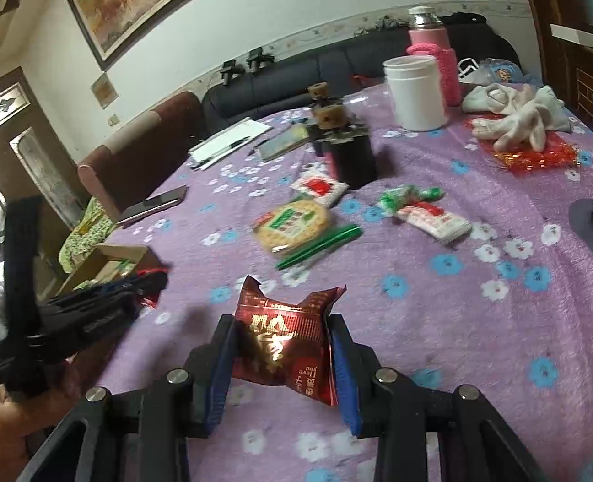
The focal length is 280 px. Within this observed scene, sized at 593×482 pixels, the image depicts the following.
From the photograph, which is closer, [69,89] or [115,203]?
[115,203]

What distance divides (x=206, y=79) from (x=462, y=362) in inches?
81.20

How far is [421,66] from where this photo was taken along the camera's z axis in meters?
0.304

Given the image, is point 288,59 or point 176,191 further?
point 288,59

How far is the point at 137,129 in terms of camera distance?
1.340m

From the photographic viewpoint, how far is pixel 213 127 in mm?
1594

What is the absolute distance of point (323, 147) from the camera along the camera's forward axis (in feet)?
1.018

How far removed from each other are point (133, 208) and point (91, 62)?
7.844 ft

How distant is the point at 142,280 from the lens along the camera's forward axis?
213 millimetres

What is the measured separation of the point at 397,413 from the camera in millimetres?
59

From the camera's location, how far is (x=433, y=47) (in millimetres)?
333

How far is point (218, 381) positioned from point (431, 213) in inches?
8.43

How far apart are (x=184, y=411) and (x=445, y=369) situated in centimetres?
15.2

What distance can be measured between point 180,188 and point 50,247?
9.895ft

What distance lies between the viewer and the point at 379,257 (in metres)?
0.234

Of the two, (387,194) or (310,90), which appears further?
(310,90)

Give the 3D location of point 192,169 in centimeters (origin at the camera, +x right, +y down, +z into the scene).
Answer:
(-24.2, -17.0, 61.3)

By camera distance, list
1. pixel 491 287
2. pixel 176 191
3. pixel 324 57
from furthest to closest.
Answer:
pixel 324 57 > pixel 176 191 > pixel 491 287

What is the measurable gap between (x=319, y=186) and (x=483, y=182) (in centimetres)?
18.4

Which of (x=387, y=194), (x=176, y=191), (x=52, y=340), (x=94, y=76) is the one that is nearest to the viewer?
(x=52, y=340)

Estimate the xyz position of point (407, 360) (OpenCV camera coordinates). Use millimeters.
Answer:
(72, 76, 160)

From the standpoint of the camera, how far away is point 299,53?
1363mm

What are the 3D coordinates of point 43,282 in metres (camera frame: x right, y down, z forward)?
(-2.758, 0.439, 2.116)
